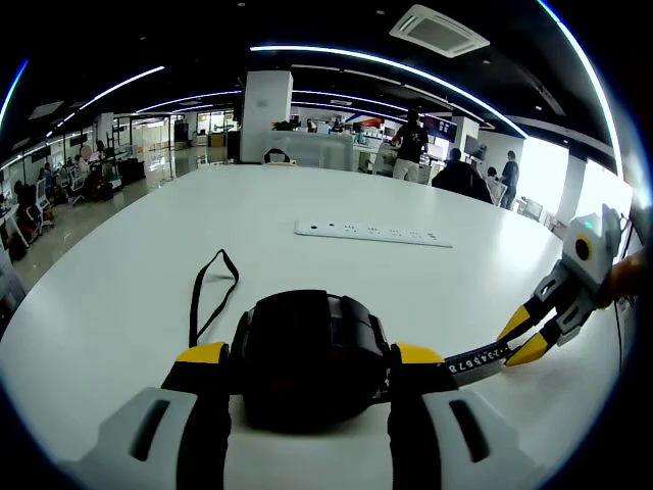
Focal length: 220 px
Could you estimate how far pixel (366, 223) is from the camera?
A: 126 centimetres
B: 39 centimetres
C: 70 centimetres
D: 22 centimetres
B
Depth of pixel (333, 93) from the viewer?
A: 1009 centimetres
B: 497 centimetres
B
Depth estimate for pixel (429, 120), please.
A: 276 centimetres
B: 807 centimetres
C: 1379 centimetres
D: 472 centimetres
A
